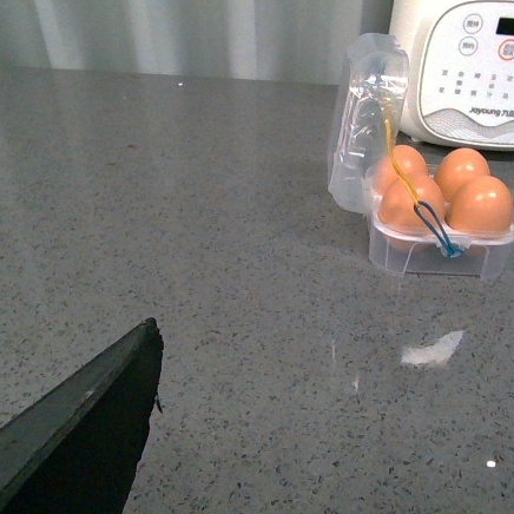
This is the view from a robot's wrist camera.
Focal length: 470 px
Q1. Moving forward 260 mm along where it's aimed, does the hand stay short of the egg at x=482, y=202?
A1. no

Q2. How big is the sideways gap from the hand to the egg at x=482, y=202, and which way?
A2. right: 102 mm

